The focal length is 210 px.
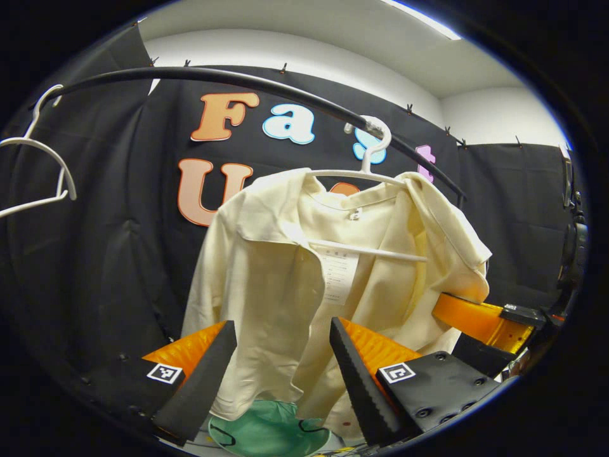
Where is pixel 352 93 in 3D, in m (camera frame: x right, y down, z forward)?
(0.275, -0.795, 0.818)

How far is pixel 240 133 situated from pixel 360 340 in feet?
2.859

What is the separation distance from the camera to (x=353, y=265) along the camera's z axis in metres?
0.222

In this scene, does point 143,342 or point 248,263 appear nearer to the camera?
point 248,263

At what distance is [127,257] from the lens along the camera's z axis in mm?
627

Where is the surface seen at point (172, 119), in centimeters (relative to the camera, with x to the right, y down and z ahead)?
(-58.9, -58.4, 65.5)

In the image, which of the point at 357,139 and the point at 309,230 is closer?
the point at 309,230

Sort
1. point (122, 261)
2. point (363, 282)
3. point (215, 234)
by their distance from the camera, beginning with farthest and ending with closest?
point (122, 261) > point (215, 234) > point (363, 282)

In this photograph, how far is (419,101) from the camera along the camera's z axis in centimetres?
88.6

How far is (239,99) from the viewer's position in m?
0.709

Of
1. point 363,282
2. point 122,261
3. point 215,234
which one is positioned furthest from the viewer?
point 122,261

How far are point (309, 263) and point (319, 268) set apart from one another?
18 millimetres

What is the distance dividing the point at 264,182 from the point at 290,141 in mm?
639

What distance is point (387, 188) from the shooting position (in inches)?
8.88

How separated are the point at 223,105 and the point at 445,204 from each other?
93.5cm

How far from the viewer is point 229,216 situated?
0.257 meters

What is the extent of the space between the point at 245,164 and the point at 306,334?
0.724 m

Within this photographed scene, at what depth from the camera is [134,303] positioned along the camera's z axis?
0.633 m

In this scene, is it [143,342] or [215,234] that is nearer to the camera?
[215,234]

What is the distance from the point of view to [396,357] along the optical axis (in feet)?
0.264

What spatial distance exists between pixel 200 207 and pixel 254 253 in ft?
2.120

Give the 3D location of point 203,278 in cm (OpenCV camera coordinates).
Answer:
(-14.3, 8.3, 25.7)

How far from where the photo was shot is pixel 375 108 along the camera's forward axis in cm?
83.9
